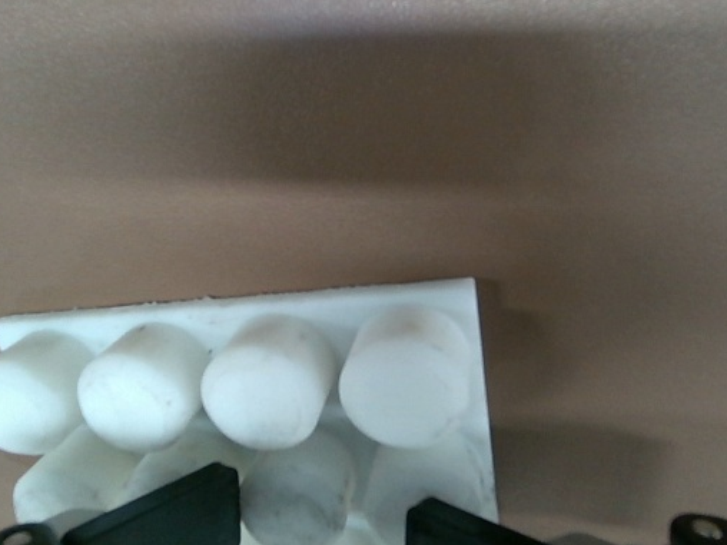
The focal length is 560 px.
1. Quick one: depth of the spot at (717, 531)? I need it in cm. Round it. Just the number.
10
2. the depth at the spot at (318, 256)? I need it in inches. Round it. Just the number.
5
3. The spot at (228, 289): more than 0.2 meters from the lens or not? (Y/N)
N
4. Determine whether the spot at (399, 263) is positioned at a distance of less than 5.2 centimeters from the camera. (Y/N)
N
